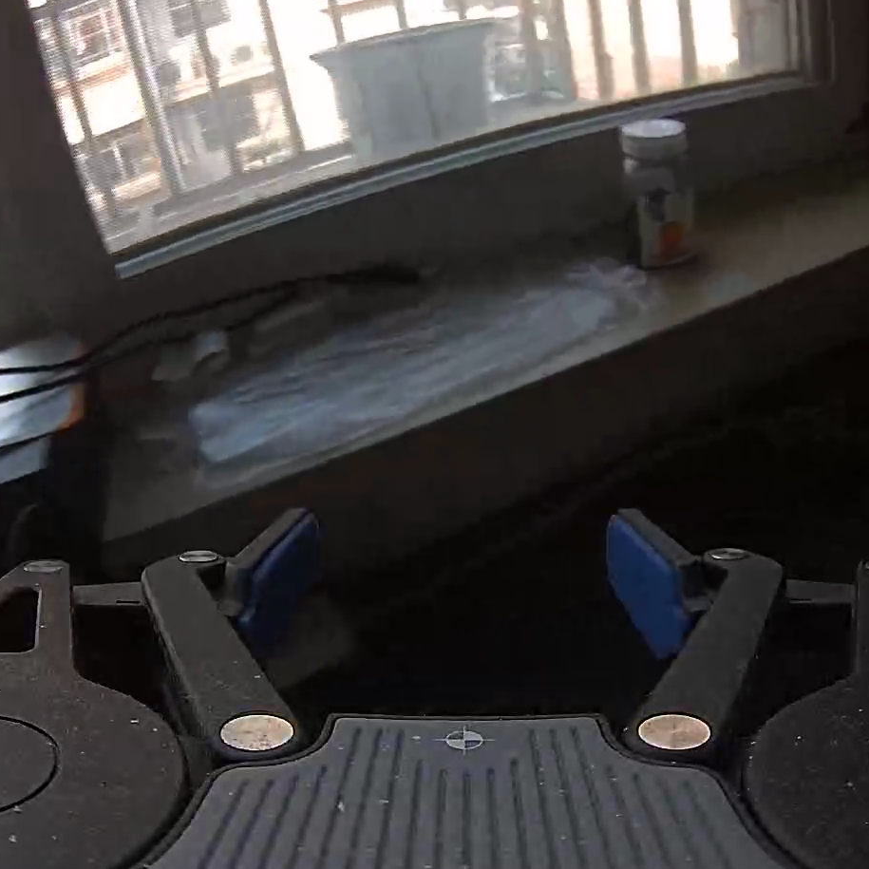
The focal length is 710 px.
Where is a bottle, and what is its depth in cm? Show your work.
Pixel: (657, 166)
Endpoints: (652, 120), (666, 266)
Size in pixels = sqrt((666 - 652)^2 + (266 - 120)^2) = 147 px
True size: about 8.8 cm
Distance from the camera = focal length * true size / size in pixels = 710 * 8.8 / 147 = 42.5 cm
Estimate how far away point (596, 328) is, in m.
0.373
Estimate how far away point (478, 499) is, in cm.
37.0
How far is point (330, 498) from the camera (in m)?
0.325
